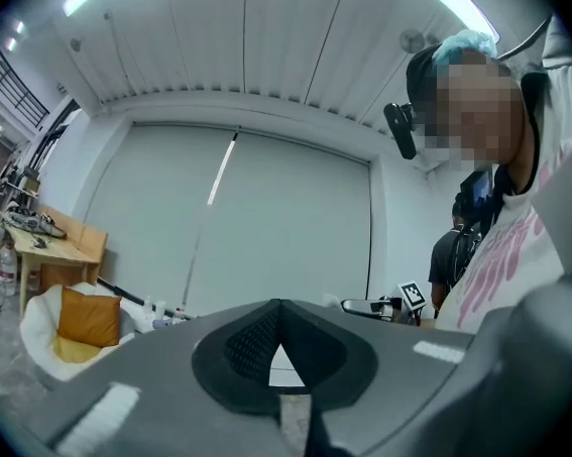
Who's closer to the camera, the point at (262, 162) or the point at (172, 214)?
point at (172, 214)

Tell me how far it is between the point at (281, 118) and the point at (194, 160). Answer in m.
1.12

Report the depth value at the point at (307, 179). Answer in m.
1.63

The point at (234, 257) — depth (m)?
1.30

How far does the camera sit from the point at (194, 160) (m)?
1.46

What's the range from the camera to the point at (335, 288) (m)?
1.39

